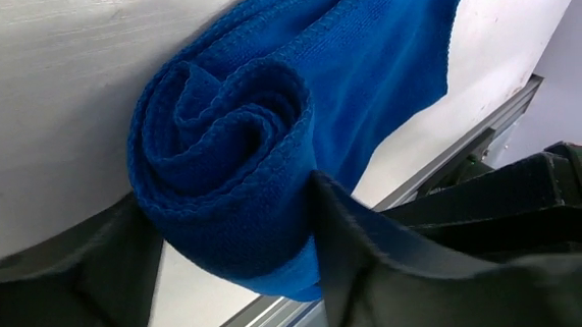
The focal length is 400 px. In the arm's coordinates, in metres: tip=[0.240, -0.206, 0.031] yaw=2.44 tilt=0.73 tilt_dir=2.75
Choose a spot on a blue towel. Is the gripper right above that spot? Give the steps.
Blue towel: pixel (293, 87)
Where the gripper would land: (240, 173)
Error right in the picture ≈ 0.008 m
Error up in the picture ≈ 0.043 m
Picture right, in the arm's axes = (cos(yaw), sin(yaw)) = (cos(2.44), sin(2.44)) = (-0.764, 0.645)
Picture up, in the arm's axes = (-sin(yaw), cos(yaw)) = (-0.645, -0.764)
Move = error right · picture right + error up · picture up = 0.008 · (-0.764, 0.645) + 0.043 · (-0.645, -0.764) = (-0.034, -0.028) m
New position = tip + move = (0.240, -0.206) + (-0.034, -0.028) = (0.206, -0.234) m
Distance to move = √((-0.034)² + (-0.028)²) = 0.044 m
Lined up (within 0.02 m)? 0.044 ≥ 0.02, so no
